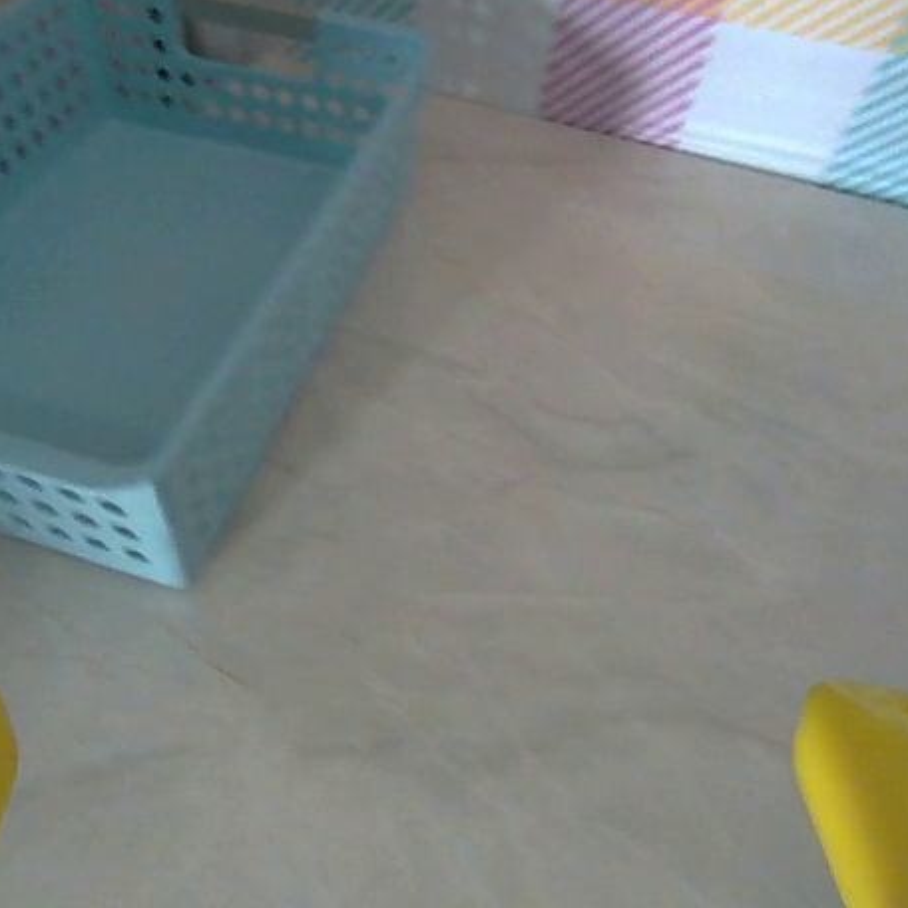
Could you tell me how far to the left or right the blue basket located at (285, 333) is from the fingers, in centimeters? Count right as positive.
-3.9
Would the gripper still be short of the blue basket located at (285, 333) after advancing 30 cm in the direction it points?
No
